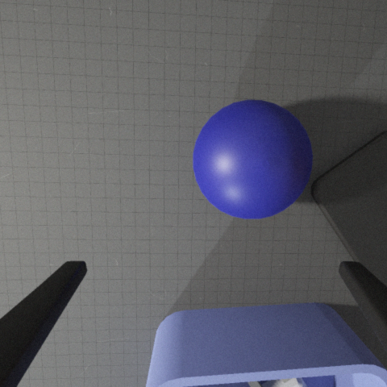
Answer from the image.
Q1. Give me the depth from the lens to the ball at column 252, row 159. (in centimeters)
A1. Approx. 12.9 cm.

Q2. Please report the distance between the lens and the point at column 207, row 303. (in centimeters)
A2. Approx. 21.2 cm.

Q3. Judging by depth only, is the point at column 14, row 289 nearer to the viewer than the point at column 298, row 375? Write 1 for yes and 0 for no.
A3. 0

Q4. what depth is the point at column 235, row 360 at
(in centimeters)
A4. Approx. 16.0 cm.

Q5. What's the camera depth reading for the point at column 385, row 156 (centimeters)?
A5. Approx. 18.7 cm.

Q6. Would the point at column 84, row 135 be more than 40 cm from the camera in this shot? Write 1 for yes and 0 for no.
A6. 0

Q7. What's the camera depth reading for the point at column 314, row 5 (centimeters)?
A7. Approx. 17.9 cm.

